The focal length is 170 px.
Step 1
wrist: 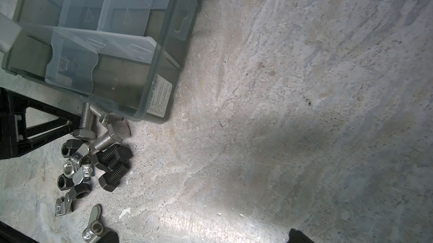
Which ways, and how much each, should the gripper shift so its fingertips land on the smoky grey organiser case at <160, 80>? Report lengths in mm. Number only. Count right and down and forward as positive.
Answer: -37, -64, 110
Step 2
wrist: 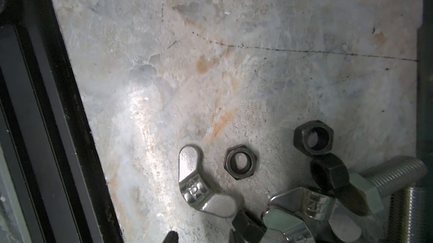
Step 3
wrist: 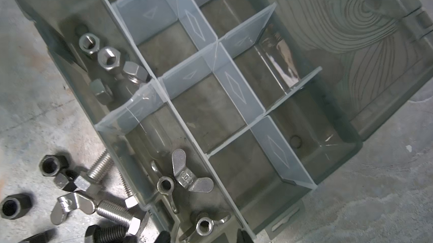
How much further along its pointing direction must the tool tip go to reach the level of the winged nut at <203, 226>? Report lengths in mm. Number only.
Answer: 61
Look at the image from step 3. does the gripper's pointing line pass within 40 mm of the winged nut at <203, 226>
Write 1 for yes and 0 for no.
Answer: 0
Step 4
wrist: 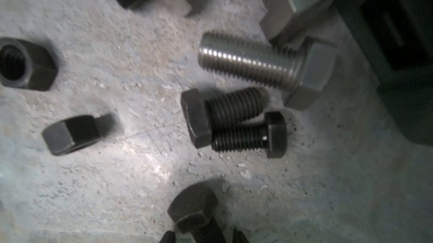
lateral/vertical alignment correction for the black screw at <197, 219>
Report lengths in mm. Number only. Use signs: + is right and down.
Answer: -1, -27
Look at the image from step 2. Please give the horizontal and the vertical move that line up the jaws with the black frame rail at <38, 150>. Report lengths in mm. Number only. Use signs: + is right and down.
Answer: -125, -23
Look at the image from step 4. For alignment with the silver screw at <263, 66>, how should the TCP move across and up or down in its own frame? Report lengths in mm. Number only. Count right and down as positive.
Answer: 25, -82
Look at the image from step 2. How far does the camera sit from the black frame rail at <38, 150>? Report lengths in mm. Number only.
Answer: 133
